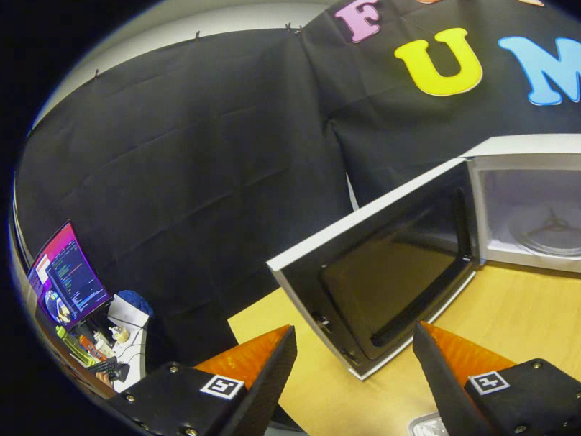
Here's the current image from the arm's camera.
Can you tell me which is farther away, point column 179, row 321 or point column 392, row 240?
Probably point column 179, row 321.
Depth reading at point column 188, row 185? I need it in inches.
32.6 inches or so.
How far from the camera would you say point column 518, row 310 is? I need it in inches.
I'd estimate 7.9 inches.
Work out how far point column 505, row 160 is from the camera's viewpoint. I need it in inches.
Maybe 8.5 inches.
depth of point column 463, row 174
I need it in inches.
11.2 inches or so.
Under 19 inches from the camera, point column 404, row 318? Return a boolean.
true
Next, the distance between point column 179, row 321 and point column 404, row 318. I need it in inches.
~35.8 inches
